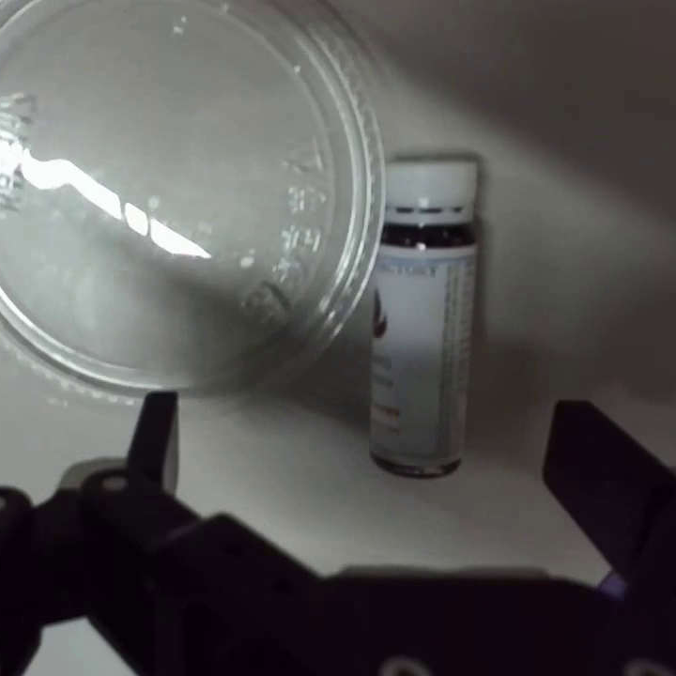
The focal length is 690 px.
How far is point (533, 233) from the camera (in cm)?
17.8
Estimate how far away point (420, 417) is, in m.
0.18
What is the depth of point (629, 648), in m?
0.07
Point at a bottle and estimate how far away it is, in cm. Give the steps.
Pixel: (427, 245)
Edges: (414, 476), (430, 161)
Size in pixels = √((430 − 414)² + (476 − 161)²) = 315 px
Actual size ≈ 8.0 cm
Distance = focal length × actual size / size in pixels = 690 × 8.0 / 315 = 17.5 cm
